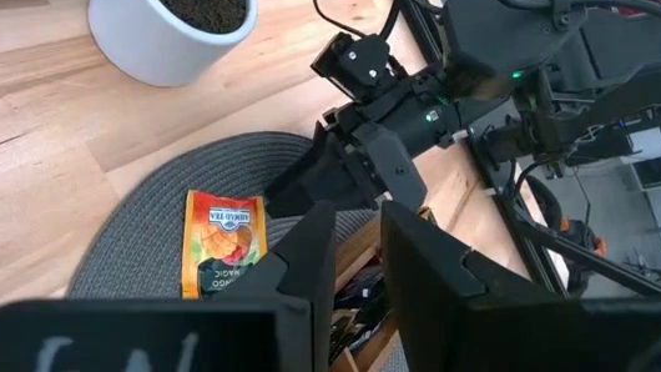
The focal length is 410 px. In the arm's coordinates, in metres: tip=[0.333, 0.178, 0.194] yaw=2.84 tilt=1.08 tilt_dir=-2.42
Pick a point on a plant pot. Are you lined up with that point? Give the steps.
Plant pot: pixel (168, 9)
Spot straight below the gripper: (106, 303)
Offset right in the image ≈ -0.029 m, ignoring height (the point only appears right of the landing spot because of the viewpoint)
Offset up in the image ≈ 0.157 m
Image right, in the arm's axes = (cos(yaw), sin(yaw)) = (cos(2.84), sin(2.84)) = (-0.955, 0.297)
Image up, in the arm's axes = (-sin(yaw), cos(yaw)) = (-0.297, -0.955)
Move = offset right × image right + offset up × image up = -0.029 × (-0.955, 0.297) + 0.157 × (-0.297, -0.955) = (-0.019, -0.159) m
Goal = tip + move = (0.333, 0.178) + (-0.019, -0.159) = (0.314, 0.019) m
Length of the move = √((-0.019)² + (-0.159)²) = 0.160 m
Lined up (within 0.02 m)? 0.160 ≥ 0.02, so no
